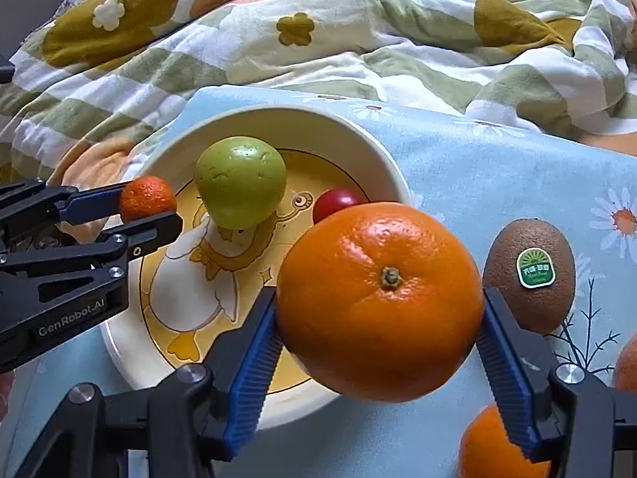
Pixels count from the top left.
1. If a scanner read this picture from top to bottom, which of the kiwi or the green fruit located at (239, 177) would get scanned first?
the green fruit
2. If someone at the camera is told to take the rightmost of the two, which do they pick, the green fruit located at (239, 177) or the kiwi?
the kiwi
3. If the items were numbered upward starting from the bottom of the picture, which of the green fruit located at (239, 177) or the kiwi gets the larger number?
the green fruit
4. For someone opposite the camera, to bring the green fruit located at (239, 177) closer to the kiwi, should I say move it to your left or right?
left
